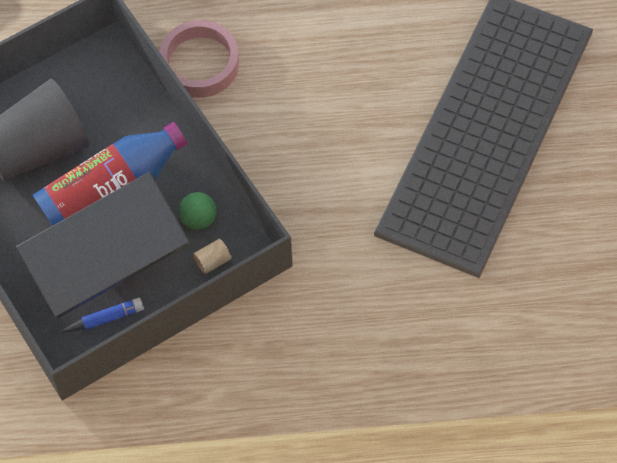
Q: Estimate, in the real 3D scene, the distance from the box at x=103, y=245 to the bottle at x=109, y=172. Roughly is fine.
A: Around 0.1 m
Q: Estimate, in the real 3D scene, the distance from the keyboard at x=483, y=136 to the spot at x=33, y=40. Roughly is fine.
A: Around 0.5 m
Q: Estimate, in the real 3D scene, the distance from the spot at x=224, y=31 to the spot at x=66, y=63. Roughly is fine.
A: Around 0.2 m
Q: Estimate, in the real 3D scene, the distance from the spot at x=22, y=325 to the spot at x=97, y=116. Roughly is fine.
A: Around 0.3 m
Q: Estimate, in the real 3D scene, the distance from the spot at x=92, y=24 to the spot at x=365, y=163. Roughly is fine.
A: Around 0.4 m
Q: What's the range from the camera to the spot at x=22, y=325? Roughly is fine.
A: Around 1.9 m
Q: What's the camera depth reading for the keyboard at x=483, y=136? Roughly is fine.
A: Around 2.1 m
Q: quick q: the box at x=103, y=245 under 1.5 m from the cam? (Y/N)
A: N
